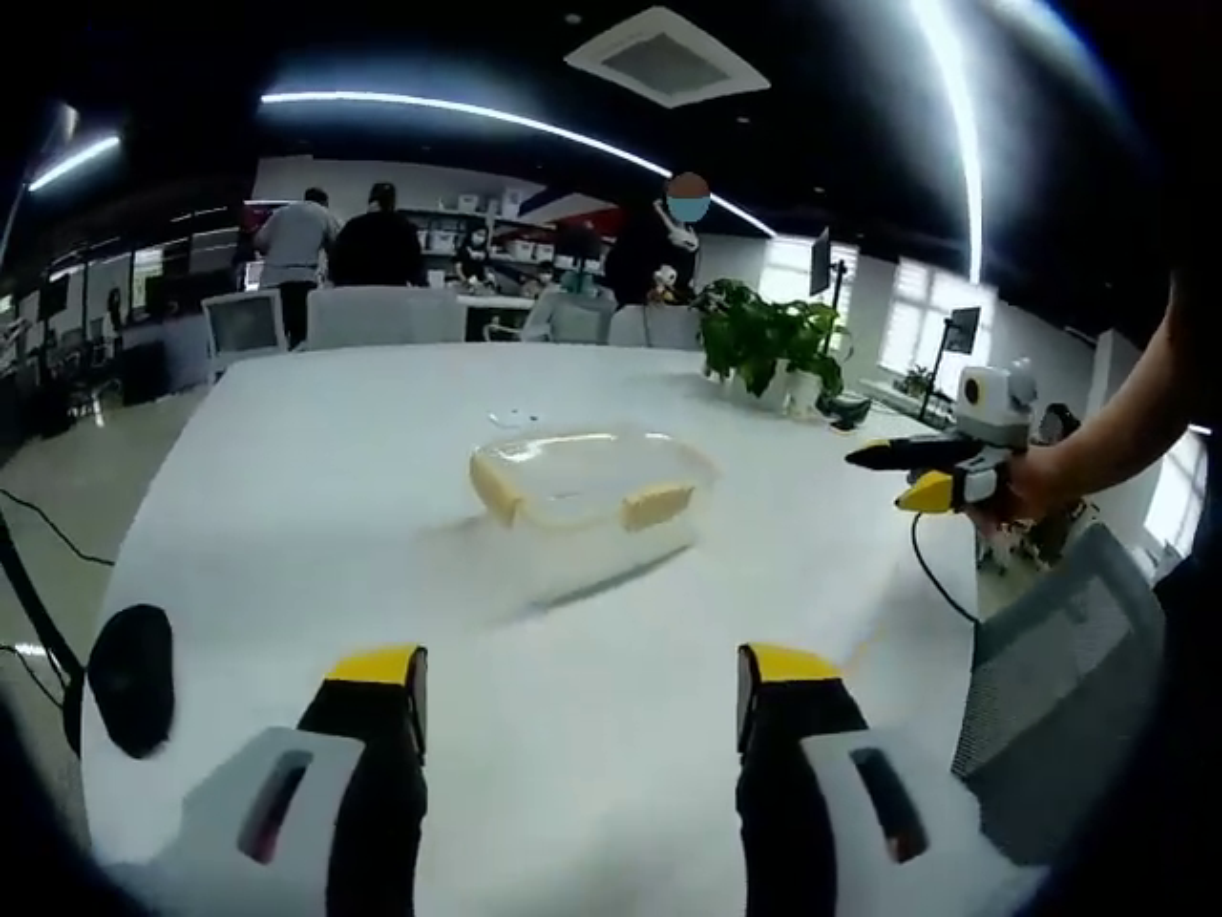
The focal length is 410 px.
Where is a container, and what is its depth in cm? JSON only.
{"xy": [587, 505], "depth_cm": 23.4}
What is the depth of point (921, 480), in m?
0.22
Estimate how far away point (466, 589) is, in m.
0.24
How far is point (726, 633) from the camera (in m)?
0.24
